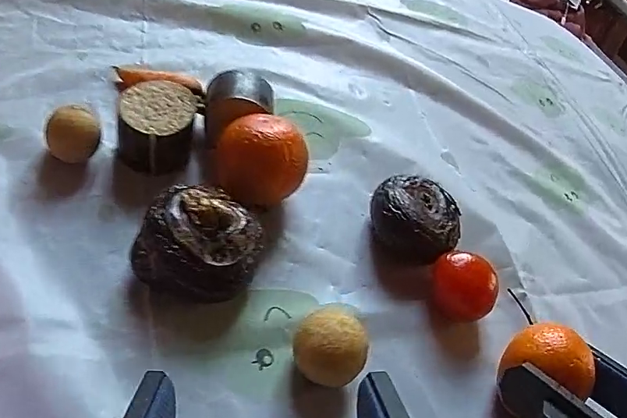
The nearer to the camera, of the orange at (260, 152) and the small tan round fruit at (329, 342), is the small tan round fruit.
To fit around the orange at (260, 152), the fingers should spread 38mm.
